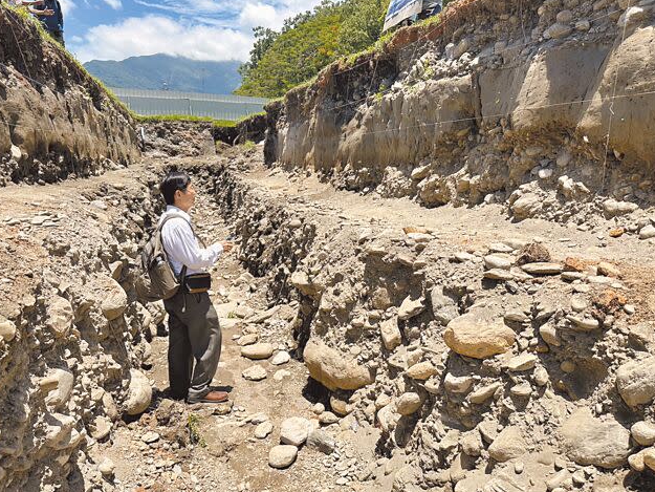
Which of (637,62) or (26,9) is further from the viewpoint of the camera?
(26,9)

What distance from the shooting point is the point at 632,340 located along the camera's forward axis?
2.35 meters

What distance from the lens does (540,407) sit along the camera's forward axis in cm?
253

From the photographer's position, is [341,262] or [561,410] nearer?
[561,410]

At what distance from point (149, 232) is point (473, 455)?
8.22 meters

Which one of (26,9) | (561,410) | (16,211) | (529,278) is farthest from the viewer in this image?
(26,9)

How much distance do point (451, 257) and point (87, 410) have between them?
3.24 metres

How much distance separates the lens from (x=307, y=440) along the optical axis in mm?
3826

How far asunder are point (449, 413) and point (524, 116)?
3.85m

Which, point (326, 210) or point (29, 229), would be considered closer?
point (29, 229)

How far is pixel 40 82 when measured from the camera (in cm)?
862

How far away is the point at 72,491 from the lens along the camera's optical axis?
277 cm

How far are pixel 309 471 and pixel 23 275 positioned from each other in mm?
2692

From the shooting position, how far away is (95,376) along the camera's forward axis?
3740 mm

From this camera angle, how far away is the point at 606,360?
2.40 meters

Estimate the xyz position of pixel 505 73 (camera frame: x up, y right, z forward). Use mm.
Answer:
(2266, 2351, 5662)

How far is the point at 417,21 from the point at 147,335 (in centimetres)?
737

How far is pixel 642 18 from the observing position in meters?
4.05

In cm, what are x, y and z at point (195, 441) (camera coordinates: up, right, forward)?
(-172, -116, 378)

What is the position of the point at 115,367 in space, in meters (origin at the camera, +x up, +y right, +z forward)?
(-1.15, -1.99, 4.06)

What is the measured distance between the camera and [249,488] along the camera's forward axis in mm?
3386

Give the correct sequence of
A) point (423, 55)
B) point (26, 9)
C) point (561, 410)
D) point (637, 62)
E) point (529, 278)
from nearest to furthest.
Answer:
1. point (561, 410)
2. point (529, 278)
3. point (637, 62)
4. point (423, 55)
5. point (26, 9)

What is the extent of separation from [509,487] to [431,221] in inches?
155
